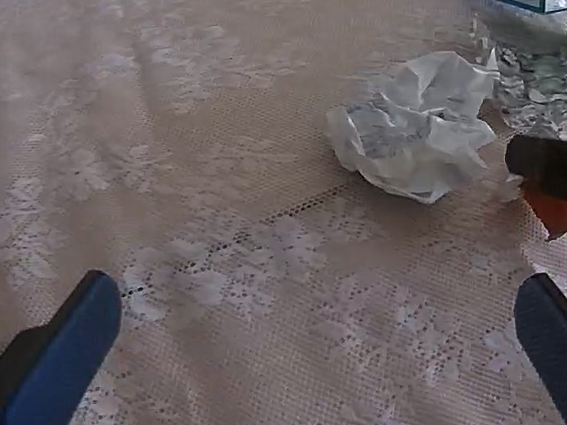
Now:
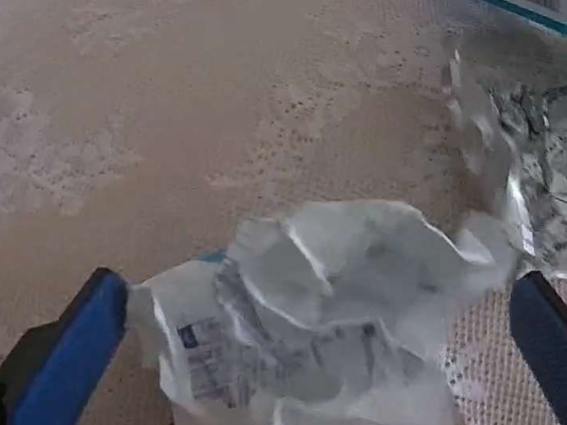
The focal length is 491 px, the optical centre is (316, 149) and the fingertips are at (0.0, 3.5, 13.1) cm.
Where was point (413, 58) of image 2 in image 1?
[453, 30]
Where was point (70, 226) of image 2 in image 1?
[266, 94]
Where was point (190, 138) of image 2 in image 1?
[333, 56]
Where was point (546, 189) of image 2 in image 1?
[527, 96]
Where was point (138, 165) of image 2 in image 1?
[305, 67]
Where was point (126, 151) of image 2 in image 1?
[297, 59]
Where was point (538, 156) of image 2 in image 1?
[525, 79]
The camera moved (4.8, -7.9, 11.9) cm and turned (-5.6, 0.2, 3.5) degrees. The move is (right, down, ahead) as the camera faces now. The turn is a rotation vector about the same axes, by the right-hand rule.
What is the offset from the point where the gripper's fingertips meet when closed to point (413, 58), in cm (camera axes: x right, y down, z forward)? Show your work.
Match in image 1: (453, 30)
Lens distortion: too large to triangulate
Depth: about 18.4 cm
Right of the camera = (x - centre x) * depth / focal length = (413 - 316) * 18.4 / 491 = 3.6 cm
Down from the camera = (y - centre y) * depth / focal length = (58 - 149) * 18.4 / 491 = -3.4 cm
Offset = (right, down, depth) - fingertips = (3.6, -3.4, 18.4) - (0.0, 3.5, 13.1) = (3.6, -6.9, 5.3) cm
Is that point where the fingertips would close? no
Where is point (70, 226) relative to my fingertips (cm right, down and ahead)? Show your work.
Match in image 1: (266, 94)
Lens distortion: too large to triangulate
Depth: about 14.4 cm
Right of the camera: about -8.0 cm
Down from the camera: about 2.5 cm
Offset = (right, down, depth) - fingertips = (-8.0, 2.5, 14.4) - (0.0, 3.5, 13.1) = (-8.0, -1.0, 1.3) cm
Is that point where the fingertips would close? no
